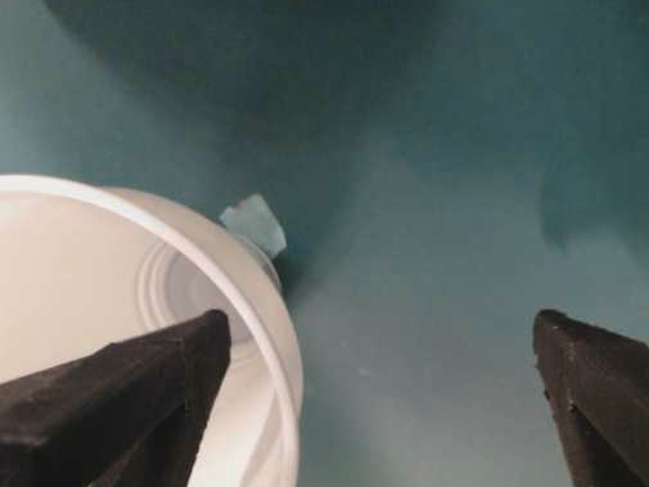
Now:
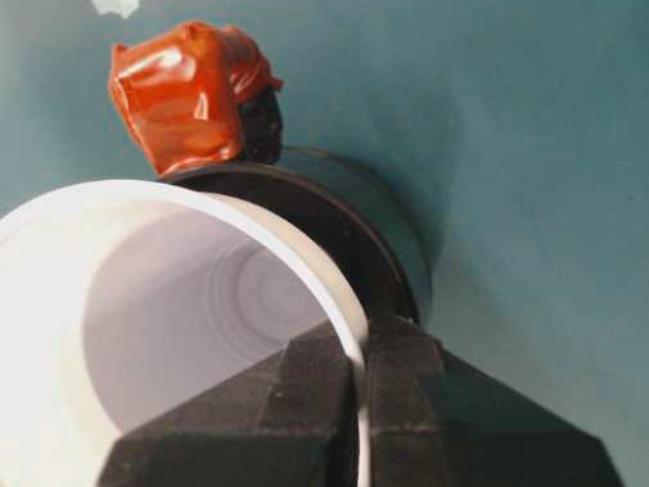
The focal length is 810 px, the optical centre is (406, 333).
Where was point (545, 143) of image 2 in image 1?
out of view
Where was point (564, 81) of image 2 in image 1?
out of view
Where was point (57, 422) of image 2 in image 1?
out of view
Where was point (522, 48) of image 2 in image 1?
out of view
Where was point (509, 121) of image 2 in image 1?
out of view
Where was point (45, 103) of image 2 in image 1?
out of view
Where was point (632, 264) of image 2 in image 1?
out of view
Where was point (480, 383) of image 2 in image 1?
on the gripper
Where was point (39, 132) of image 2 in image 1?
out of view
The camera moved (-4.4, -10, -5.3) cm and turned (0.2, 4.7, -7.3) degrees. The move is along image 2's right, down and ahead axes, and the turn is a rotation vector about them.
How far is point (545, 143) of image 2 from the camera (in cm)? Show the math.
Match in image 1: out of view, so can't triangulate
Estimated depth ≈ 20.8 cm
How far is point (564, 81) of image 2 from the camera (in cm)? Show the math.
Match in image 1: out of view, so can't triangulate
Estimated depth ≈ 20.3 cm
